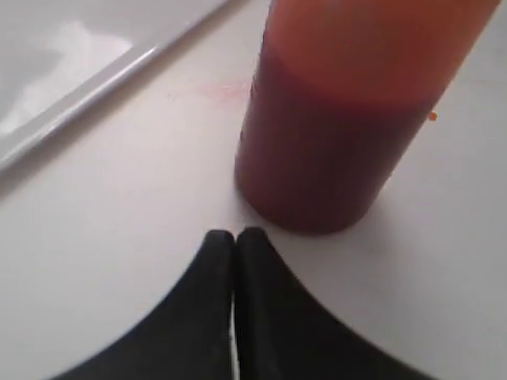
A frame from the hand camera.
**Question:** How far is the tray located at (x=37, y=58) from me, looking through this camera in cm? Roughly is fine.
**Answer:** 28

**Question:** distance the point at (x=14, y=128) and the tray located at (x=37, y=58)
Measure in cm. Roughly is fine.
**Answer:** 5

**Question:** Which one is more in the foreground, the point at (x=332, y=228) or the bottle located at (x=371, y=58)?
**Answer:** bottle located at (x=371, y=58)

